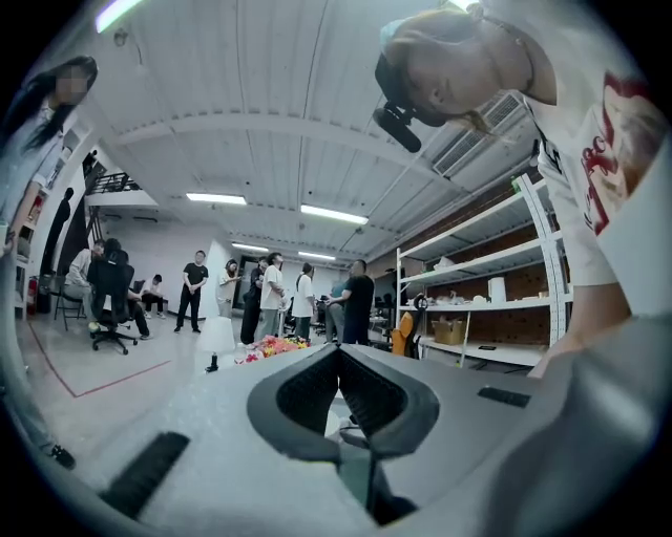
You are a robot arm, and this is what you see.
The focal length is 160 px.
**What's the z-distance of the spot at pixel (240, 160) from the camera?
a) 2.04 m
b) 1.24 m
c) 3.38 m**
a)

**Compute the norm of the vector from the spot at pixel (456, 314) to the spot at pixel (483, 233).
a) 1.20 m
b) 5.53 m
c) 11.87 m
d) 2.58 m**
a)

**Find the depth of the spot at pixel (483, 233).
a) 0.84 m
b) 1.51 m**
b)

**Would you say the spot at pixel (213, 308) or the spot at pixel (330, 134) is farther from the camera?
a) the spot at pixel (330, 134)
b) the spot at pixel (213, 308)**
b)

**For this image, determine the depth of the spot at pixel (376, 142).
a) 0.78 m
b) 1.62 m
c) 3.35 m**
b)

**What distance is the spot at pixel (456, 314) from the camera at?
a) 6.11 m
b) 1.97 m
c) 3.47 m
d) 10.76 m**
b)

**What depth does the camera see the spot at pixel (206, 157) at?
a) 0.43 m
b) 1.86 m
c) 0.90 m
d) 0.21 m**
b)

